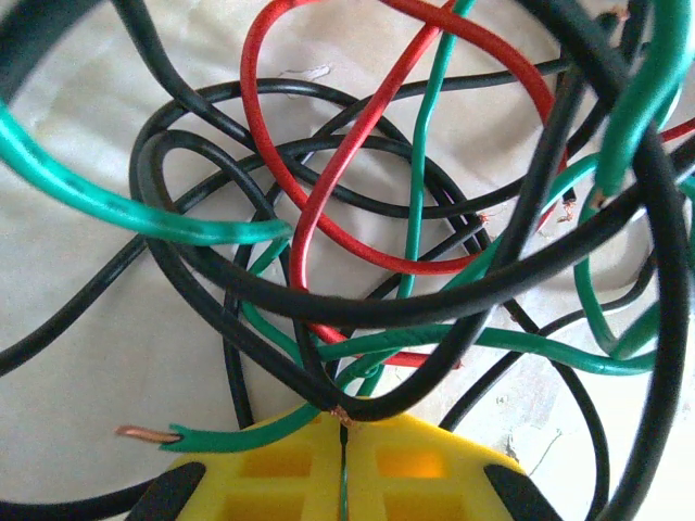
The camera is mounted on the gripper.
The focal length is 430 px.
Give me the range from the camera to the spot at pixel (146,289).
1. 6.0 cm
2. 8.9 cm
2

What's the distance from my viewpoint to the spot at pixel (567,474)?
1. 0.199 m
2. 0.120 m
2

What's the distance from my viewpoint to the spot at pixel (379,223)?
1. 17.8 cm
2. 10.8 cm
2

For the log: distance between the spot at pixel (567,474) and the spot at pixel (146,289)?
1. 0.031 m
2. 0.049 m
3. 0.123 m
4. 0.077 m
3

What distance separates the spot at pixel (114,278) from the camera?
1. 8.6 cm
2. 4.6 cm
1

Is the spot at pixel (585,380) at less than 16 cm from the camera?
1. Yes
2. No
1

